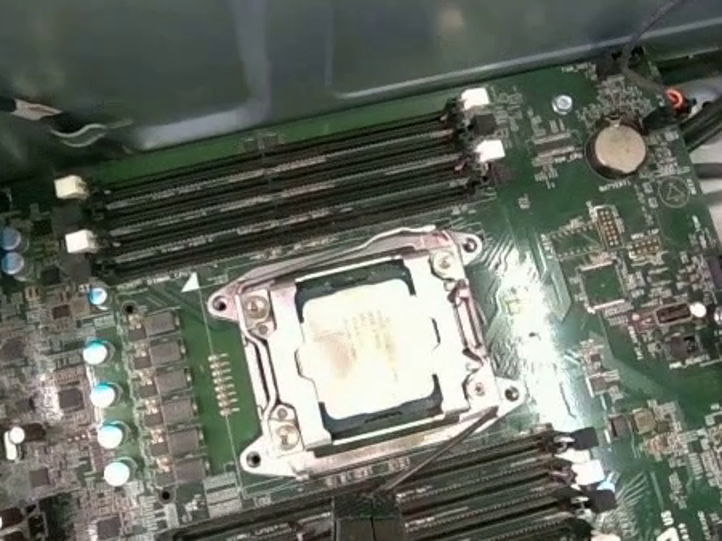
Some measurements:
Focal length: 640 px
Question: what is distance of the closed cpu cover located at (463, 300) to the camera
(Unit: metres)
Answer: 0.230

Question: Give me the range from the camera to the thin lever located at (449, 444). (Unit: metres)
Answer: 0.224

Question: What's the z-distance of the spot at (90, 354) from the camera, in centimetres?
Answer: 21.2

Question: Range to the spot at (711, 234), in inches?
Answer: 9.8

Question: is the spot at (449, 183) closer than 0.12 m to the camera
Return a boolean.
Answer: false

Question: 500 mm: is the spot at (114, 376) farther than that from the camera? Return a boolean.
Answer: false

